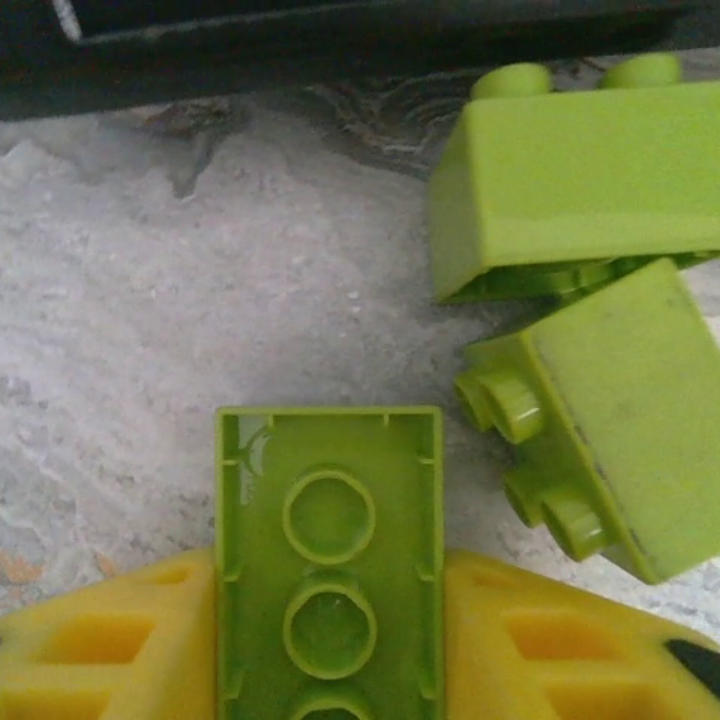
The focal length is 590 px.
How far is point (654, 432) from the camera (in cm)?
6.5
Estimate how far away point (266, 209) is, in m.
0.097
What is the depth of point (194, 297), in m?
0.097
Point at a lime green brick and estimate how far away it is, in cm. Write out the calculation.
Location: (648, 468)
Opposite edges: (562, 310), (687, 569)
Apparent span = sqrt((687 - 562)^2 + (569 - 310)^2) = 288 px
Real span: about 3.1 cm
Distance from the camera = focal length * real span / apparent span = 590 * 3.1 / 288 = 6.4 cm
